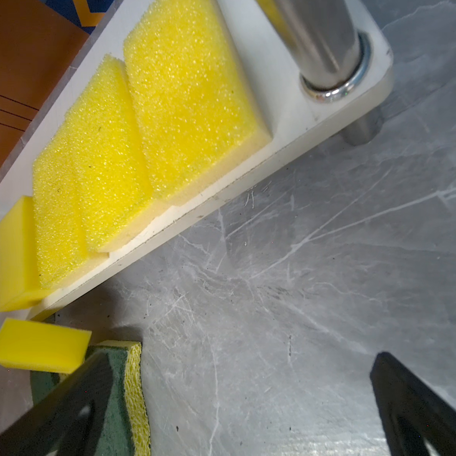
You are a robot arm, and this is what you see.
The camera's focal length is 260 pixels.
Starting from the current fingertip position, how should the arm move in the gripper frame to reach the coarse yellow sponge at (200,124)? No need to be exact. Answer: left 0.02 meters, then up 0.07 meters, then forward 0.07 meters
Starting from the current fingertip position, how should the arm move in the gripper frame to reach the wavy sponge at (119,205)? No need to be exact. Answer: left 0.08 meters, then up 0.02 meters, then forward 0.08 meters
